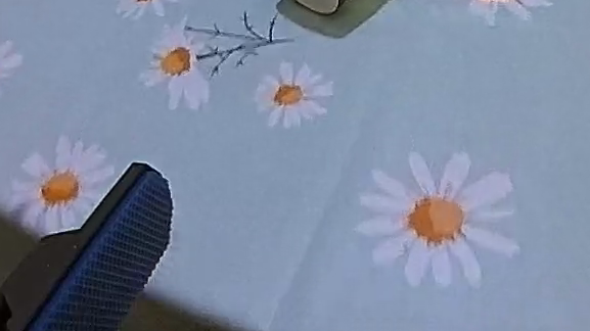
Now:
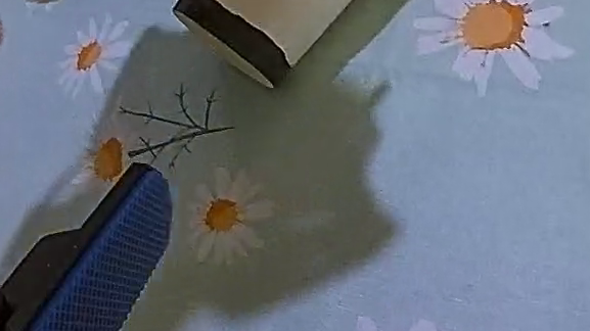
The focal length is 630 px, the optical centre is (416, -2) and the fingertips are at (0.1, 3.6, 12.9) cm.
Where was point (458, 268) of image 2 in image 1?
[481, 124]
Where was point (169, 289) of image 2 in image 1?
[242, 149]
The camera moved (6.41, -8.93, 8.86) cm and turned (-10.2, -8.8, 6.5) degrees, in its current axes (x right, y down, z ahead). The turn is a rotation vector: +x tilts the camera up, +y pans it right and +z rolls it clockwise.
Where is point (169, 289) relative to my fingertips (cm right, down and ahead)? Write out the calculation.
Same point in image 1: (242, 149)
Lens distortion: too large to triangulate
Depth ≈ 21.3 cm
Right of the camera ≈ -9.6 cm
Down from the camera ≈ 11.4 cm
From the fingertips = (right, down, depth) - fingertips = (-9.6, 11.4, 21.3) - (0.1, 3.6, 12.9) = (-9.7, 7.8, 8.4) cm
Is that point where the fingertips would close? no
